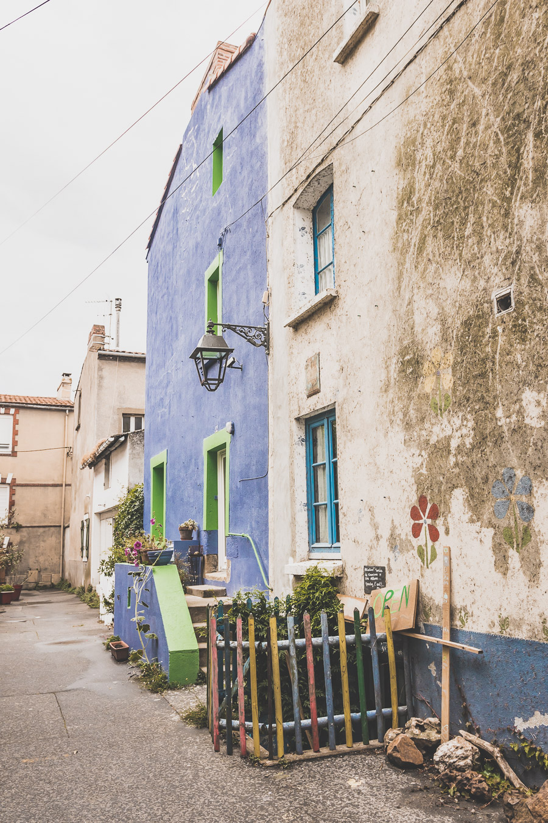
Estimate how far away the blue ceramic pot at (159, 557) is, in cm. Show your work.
Edge pixels: (147, 554), (173, 551)
Real span ≈ 33.7 cm
Apparent span = sqrt((173 - 147)^2 + (554 - 551)^2) = 26 px
Focal length ≈ 640 px
Distance from the camera = focal length * real span / apparent span = 640 * 33.7 / 26 = 829.5 cm
